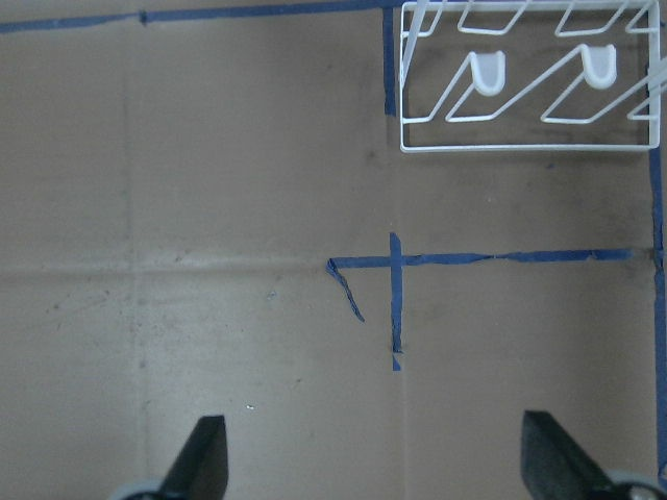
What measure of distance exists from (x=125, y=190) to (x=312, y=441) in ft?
0.982

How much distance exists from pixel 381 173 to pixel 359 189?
26 mm

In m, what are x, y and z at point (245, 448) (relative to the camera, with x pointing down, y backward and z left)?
(0.189, -0.463, 0.086)

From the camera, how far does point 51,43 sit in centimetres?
47.0

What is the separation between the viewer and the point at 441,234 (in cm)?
45.2

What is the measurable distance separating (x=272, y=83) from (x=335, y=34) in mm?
74

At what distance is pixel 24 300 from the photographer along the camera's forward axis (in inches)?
18.61

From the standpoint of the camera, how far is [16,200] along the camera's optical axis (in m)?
0.472

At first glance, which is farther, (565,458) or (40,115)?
(40,115)

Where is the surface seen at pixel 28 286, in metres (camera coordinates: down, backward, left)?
(0.036, -0.472, 0.300)

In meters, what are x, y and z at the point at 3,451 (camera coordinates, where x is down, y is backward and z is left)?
(0.200, -0.475, 0.329)

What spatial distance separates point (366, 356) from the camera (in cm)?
45.6

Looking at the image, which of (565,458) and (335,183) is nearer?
(565,458)

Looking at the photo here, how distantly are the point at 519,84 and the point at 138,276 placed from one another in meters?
0.402

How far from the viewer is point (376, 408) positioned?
0.456m

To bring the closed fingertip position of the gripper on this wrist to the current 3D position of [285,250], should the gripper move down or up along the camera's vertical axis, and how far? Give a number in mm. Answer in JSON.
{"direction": "up", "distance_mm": 57}

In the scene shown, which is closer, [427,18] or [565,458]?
[565,458]

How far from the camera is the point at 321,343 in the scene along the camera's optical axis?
0.458 m

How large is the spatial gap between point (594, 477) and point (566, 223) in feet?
1.238

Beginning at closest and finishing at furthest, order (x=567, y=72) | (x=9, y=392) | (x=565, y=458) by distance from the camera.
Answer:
(x=565, y=458) < (x=567, y=72) < (x=9, y=392)

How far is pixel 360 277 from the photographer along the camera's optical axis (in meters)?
0.456

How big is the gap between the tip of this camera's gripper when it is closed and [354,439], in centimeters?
32.0

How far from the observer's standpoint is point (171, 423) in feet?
1.529

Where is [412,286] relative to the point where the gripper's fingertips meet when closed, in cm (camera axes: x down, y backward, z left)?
(-2.3, -29.4, -6.0)

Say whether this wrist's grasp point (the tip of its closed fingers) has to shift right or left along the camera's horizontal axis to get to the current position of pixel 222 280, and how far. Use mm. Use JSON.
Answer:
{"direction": "left", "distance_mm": 120}

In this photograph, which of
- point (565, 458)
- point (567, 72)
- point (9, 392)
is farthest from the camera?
point (9, 392)

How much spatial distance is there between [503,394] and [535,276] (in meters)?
0.113
